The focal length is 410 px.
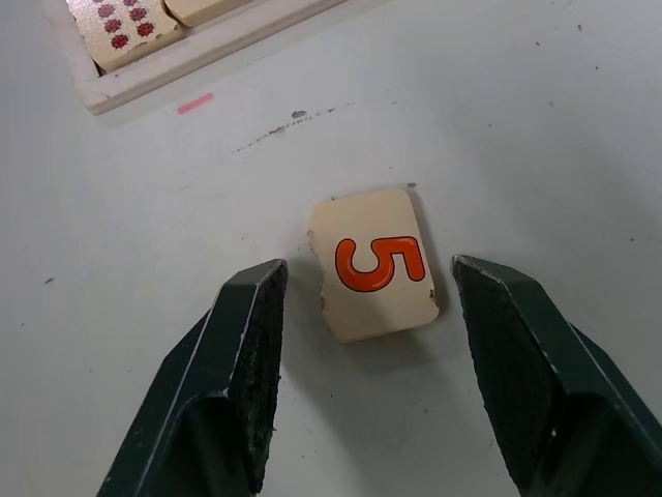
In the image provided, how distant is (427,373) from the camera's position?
94 millimetres

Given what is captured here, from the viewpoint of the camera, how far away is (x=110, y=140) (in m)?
0.118

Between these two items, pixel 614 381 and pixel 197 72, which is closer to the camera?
pixel 614 381

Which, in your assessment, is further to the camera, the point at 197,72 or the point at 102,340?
the point at 197,72

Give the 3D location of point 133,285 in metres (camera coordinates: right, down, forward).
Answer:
(-0.052, 0.010, 0.105)

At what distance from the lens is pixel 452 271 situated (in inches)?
3.97

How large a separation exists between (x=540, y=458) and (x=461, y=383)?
2.9 cm

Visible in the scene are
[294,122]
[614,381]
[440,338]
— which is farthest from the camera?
[294,122]

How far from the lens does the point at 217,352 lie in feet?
0.213

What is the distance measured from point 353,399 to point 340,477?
1.7cm

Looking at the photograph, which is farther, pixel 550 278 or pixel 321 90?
pixel 321 90

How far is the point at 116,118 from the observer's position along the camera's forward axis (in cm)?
12.0

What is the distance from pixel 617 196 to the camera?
0.344 ft

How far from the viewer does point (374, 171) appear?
0.111 m

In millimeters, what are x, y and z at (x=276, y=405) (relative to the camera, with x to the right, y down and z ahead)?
(-13, 36, 92)

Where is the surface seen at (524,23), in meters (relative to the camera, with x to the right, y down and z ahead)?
(0.059, -0.068, 0.122)

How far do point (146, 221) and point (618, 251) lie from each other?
12.3 cm

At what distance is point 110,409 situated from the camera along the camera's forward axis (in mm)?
96

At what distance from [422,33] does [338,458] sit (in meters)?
0.120

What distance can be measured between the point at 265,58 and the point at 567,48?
90 mm

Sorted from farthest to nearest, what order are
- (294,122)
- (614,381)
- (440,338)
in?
1. (294,122)
2. (440,338)
3. (614,381)

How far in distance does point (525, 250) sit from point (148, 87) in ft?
0.383

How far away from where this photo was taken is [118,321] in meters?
0.103
